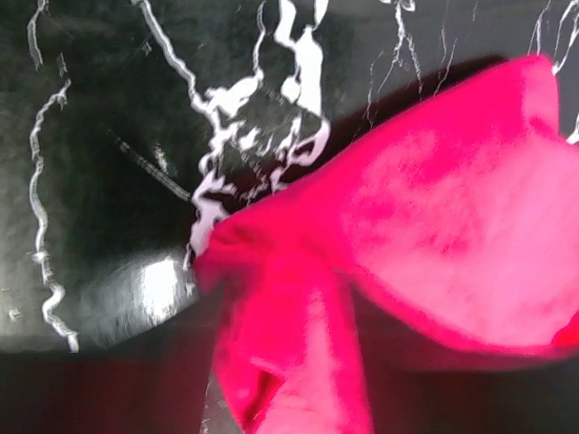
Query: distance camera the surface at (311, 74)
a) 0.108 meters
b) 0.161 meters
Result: b
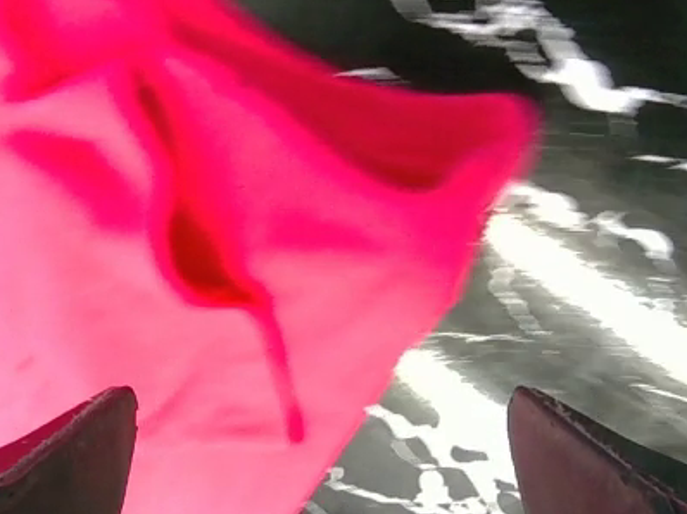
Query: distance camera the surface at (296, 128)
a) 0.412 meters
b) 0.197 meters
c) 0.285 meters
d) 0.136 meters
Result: b
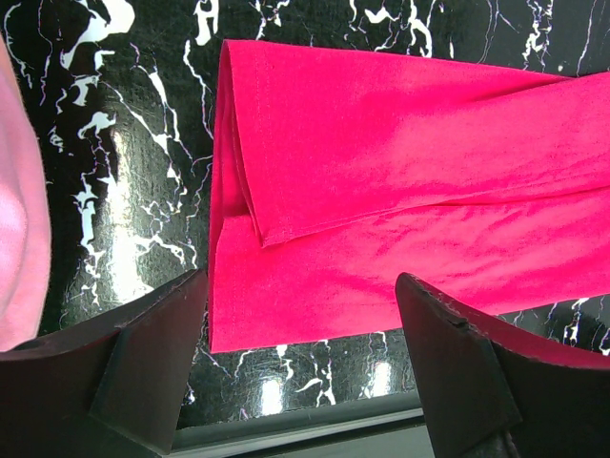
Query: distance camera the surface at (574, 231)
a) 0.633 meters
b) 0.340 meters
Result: b
